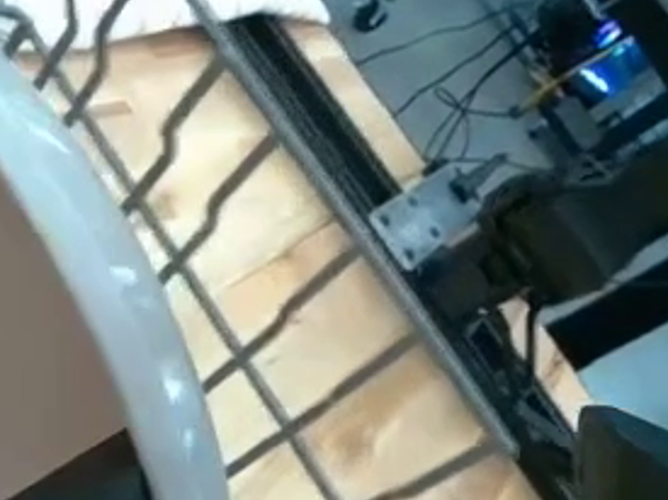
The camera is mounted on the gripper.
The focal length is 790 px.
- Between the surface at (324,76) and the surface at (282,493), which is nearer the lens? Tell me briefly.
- The surface at (282,493) is nearer.
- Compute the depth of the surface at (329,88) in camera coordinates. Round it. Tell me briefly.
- It's 65cm away.
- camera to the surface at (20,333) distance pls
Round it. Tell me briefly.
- The surface at (20,333) sits about 12cm away.
